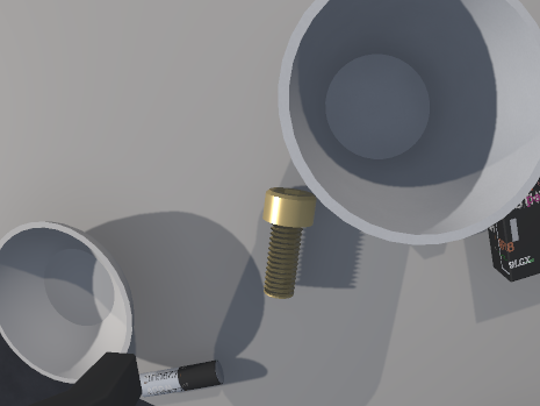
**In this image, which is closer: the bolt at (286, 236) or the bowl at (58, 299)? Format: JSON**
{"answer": "bolt"}

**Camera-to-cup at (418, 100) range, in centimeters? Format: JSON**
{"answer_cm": 22}

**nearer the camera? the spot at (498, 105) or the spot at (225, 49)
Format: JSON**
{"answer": "spot at (498, 105)"}

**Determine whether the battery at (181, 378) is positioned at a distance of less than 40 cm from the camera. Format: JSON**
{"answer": true}

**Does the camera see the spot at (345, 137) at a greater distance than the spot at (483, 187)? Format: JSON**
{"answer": true}

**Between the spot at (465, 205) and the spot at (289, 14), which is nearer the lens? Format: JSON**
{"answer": "spot at (465, 205)"}

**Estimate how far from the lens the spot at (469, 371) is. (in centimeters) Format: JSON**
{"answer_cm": 25}

